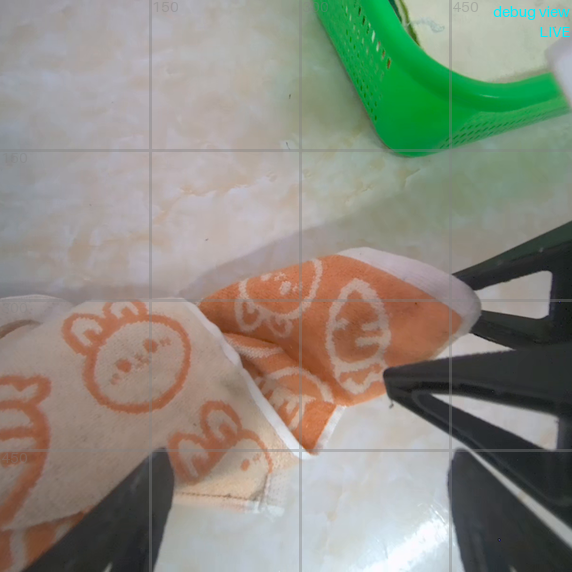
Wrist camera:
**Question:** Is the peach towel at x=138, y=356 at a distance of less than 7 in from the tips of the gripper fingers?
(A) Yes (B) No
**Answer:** A

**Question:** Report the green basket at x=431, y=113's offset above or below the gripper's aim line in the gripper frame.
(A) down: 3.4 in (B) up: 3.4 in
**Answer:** B

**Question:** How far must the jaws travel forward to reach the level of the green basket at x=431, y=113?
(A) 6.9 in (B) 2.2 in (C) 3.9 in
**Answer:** A

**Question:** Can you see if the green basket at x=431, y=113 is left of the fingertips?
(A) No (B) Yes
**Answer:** A

